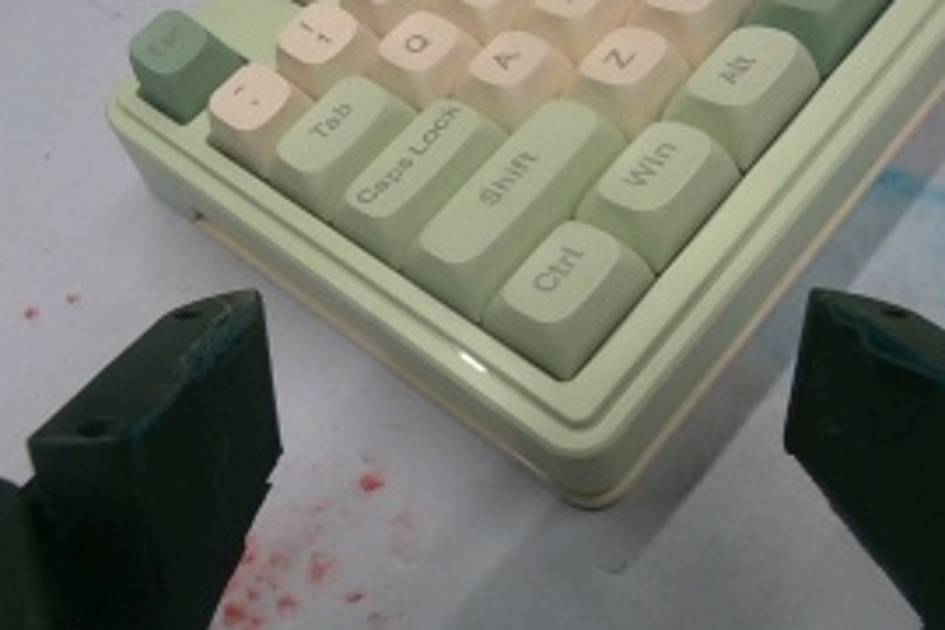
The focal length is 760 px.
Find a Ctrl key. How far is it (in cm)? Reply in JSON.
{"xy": [582, 278], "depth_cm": 11.4}
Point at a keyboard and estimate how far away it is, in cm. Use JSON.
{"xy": [537, 162], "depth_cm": 12.6}
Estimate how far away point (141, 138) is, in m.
0.162
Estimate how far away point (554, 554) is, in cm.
12.7
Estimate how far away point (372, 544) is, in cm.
13.6
